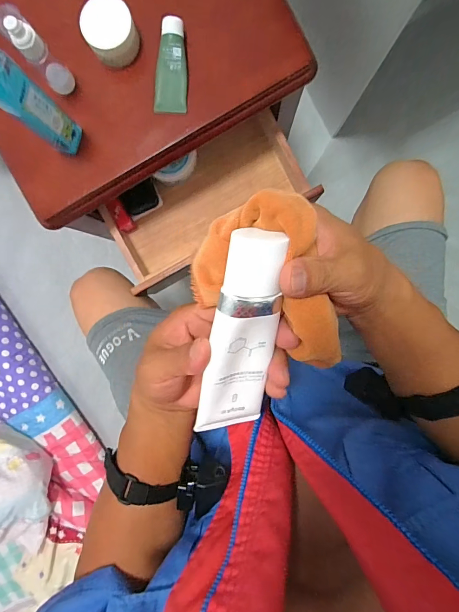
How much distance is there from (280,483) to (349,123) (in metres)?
0.973

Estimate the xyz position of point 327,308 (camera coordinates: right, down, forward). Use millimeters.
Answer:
(71, 2, 254)

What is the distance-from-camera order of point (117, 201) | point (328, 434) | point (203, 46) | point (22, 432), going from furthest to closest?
point (22, 432), point (117, 201), point (203, 46), point (328, 434)

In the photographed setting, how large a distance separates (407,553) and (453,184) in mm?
1258

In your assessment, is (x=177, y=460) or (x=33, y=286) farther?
(x=33, y=286)

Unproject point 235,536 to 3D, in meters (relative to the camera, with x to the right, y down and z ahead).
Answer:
(0.005, 0.174, 0.264)

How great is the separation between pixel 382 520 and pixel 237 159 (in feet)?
1.989

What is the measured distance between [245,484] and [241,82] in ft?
1.622

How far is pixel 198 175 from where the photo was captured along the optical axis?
2.187 feet

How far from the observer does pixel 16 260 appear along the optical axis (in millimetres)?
1038

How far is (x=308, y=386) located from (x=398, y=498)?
141mm

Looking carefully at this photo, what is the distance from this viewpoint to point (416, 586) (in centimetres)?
19.0

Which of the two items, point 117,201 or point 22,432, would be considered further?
point 22,432

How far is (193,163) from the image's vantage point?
25.78 inches

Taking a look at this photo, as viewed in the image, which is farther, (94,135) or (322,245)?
(94,135)

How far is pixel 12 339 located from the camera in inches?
38.20

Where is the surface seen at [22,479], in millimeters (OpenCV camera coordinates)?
(-518, 435, 880)

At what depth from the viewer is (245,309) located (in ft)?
0.762

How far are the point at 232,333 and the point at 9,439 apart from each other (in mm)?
950

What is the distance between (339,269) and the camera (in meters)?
0.238

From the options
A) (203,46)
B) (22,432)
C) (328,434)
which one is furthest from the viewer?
(22,432)

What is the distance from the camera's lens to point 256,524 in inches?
10.36

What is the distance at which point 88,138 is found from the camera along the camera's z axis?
19.97 inches
